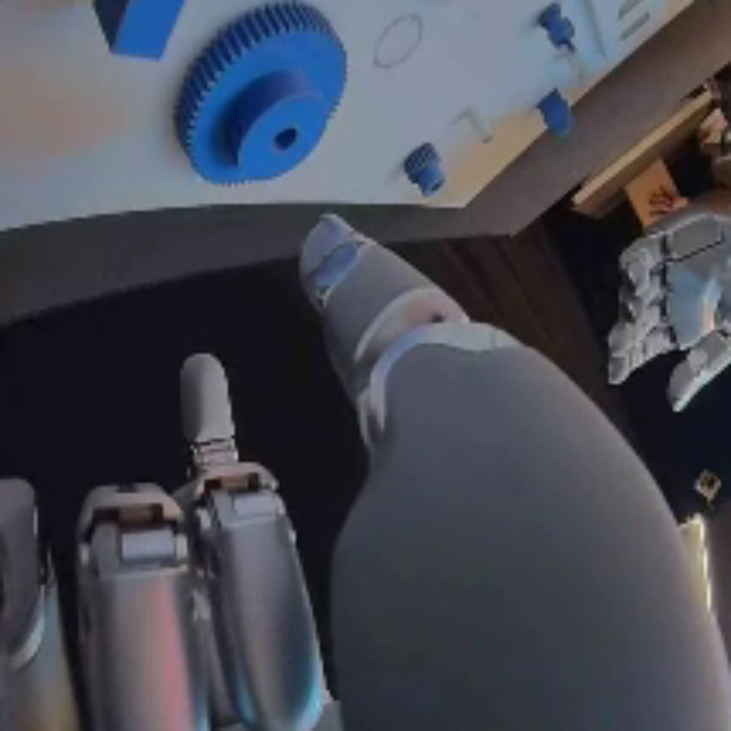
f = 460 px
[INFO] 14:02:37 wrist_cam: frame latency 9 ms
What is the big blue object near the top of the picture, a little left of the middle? A toothed gear
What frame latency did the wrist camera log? 9 ms
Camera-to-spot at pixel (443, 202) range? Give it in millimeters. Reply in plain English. Approximately 390 millimetres.
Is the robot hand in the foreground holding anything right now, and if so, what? No, nothing
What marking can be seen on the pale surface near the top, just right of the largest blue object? There is a thin outline of a circle on the pale surface.
